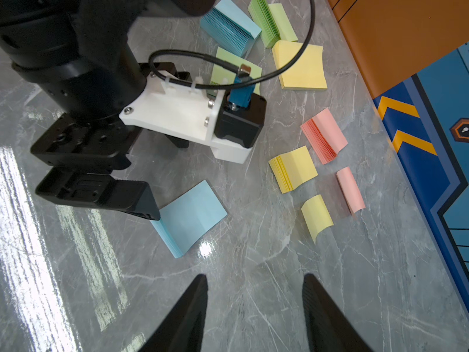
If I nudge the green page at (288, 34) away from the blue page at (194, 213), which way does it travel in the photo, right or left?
right
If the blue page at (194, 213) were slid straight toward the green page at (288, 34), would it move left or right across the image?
right
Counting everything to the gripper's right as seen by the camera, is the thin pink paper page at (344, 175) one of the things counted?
yes
